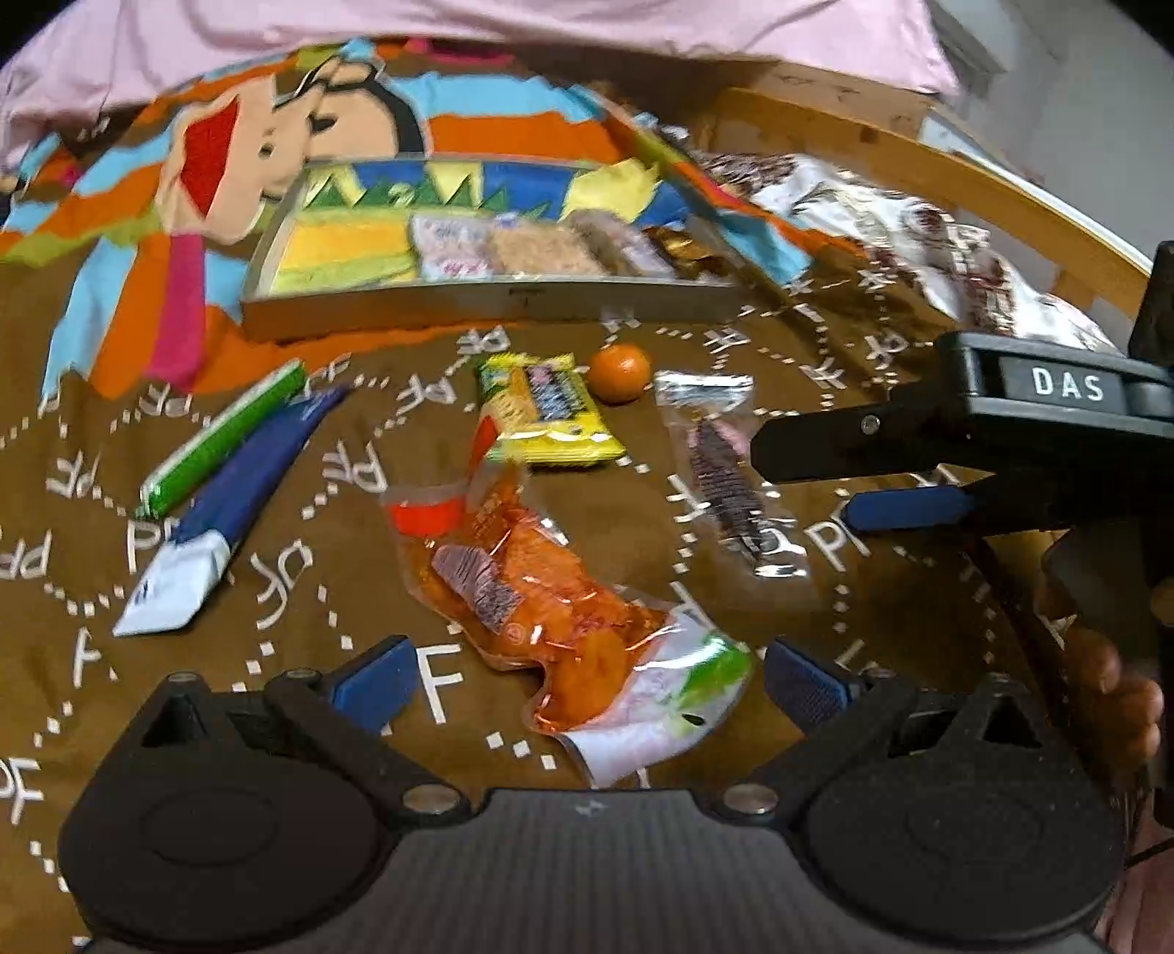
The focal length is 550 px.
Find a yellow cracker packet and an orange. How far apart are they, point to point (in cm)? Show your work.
Yellow cracker packet: at (544, 415), depth ≈ 23.4 cm
Orange: at (617, 376), depth ≈ 27.5 cm
Gap across the image ≈ 4.4 cm
Depth gap = 27.5 - 23.4 = 4.1 cm
Distance = sqrt(gap across the image^2 + depth gap^2) = sqrt(4.4^2 + 4.1^2) = 6.0 cm
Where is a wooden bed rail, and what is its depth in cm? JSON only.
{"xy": [748, 120], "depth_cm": 64.0}
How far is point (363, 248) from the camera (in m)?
0.365
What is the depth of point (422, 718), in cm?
14.0
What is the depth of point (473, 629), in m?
0.164
